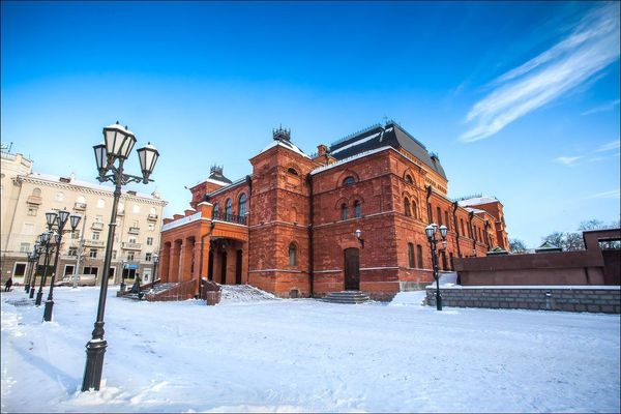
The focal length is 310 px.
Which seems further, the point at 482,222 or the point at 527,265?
the point at 482,222

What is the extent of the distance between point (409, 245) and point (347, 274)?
4.66 m

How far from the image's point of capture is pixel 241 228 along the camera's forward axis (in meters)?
23.3

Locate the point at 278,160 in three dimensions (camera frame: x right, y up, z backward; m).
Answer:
(-2.33, 3.40, -22.53)

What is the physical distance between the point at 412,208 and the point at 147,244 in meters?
42.0

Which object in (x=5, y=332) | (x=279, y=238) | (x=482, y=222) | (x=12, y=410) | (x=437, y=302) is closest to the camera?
(x=12, y=410)

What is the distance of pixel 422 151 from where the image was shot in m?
30.9

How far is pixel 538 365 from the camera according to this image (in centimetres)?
526

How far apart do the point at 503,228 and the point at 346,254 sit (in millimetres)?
31487

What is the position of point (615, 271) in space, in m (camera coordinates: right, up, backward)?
(15.50, -3.29, -15.52)

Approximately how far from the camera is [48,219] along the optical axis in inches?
538

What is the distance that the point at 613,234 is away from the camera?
48.6 ft

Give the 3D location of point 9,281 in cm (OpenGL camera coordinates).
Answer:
(-2554, -629, -2592)

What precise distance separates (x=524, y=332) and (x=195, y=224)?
64.3ft

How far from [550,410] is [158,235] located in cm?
5283

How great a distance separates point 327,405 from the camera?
3.71 meters

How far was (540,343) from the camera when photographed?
679cm

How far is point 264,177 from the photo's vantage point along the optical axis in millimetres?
23531

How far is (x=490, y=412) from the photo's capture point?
3557 millimetres

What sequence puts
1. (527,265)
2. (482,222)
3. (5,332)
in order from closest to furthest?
(5,332) → (527,265) → (482,222)

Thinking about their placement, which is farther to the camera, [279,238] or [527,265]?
[279,238]

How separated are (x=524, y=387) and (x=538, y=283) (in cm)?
1437

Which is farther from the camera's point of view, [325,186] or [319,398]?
[325,186]
